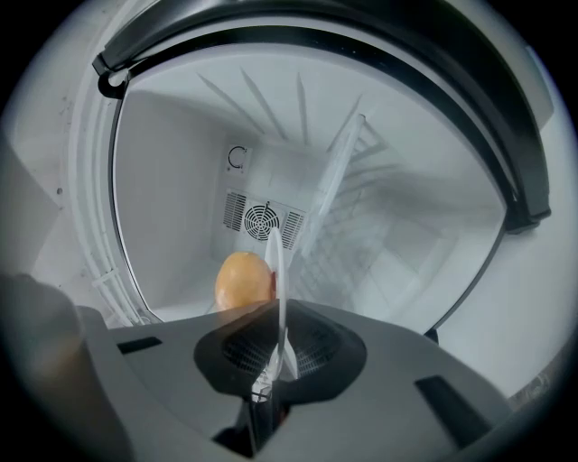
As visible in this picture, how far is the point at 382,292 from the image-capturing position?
0.20 m

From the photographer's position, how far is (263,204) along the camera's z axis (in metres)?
0.28

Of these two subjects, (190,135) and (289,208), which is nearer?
(190,135)

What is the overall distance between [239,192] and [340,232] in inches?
9.24

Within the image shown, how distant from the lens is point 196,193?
9.34 inches

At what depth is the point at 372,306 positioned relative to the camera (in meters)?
0.20

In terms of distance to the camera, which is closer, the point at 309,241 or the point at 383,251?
the point at 309,241

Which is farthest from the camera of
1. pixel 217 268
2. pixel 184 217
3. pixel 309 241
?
pixel 217 268

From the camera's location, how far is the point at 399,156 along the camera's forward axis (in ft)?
0.34

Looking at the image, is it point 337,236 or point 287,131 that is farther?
point 337,236

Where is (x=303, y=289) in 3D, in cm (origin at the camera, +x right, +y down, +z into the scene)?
(4.9, 15.4, 34.9)

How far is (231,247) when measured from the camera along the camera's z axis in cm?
34.1

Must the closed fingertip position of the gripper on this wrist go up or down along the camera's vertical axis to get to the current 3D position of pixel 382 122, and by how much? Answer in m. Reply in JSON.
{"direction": "up", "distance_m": 0.134}

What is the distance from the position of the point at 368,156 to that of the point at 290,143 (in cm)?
14.0

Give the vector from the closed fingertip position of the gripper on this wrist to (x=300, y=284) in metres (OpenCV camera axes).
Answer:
(0.045, 0.087, 0.240)

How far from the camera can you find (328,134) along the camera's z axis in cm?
13.8

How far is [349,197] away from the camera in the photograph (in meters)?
0.25

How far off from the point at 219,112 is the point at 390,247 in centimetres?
35.4

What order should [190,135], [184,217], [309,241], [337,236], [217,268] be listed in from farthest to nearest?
[217,268] → [337,236] → [184,217] → [190,135] → [309,241]

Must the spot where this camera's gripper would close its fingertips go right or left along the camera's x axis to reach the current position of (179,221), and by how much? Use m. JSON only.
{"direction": "left", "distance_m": 0.194}

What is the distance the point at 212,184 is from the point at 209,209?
0.203 feet

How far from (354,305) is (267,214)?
275mm

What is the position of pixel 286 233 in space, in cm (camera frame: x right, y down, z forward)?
(0.2, 0.3, 29.9)

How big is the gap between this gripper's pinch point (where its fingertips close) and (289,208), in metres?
0.20

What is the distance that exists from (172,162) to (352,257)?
390 mm

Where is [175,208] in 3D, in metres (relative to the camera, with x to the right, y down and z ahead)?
(-0.195, -0.041, 0.202)

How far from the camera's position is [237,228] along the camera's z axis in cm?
31.8
